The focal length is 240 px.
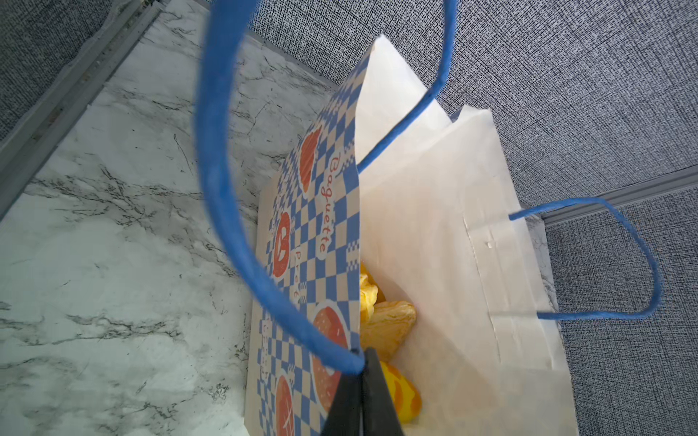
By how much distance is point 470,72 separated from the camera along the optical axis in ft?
1.628

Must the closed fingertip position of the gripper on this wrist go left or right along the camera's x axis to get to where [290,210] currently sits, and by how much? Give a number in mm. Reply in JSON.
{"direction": "left", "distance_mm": 42}

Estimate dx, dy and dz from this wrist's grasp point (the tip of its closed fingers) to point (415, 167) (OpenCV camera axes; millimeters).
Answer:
(58, -100, 141)

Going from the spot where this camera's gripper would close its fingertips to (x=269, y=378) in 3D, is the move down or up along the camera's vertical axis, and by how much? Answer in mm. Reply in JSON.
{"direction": "down", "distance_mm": 51}

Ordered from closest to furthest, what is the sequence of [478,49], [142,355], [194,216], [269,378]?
[269,378]
[142,355]
[194,216]
[478,49]

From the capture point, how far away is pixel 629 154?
58.3 cm

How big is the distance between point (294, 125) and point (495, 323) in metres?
0.403

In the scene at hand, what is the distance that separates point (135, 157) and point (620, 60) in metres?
0.775

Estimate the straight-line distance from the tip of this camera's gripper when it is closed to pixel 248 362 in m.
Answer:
0.266

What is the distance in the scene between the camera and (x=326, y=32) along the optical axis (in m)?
0.477

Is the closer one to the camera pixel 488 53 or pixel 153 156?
pixel 153 156

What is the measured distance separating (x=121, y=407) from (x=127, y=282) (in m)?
0.114

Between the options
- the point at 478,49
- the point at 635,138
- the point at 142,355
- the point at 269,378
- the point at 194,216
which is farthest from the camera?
the point at 635,138

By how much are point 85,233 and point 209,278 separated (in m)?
0.128

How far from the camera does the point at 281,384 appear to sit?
0.468 feet

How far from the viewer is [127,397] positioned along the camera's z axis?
245 mm

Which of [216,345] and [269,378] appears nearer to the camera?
[269,378]

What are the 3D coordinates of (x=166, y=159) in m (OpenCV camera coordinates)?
(-0.249, -0.077, 0.318)

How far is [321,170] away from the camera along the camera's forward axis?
126mm

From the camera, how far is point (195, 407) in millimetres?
269

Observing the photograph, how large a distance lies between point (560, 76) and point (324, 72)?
0.464m

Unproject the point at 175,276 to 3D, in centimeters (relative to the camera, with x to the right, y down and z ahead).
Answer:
(-21.7, 6.1, 29.1)

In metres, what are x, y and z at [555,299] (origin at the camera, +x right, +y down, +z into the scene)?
(0.593, 0.214, 0.726)

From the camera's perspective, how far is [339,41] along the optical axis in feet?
1.605

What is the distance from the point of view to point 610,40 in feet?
1.347

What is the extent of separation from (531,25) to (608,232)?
62.0cm

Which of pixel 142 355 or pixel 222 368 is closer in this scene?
pixel 142 355
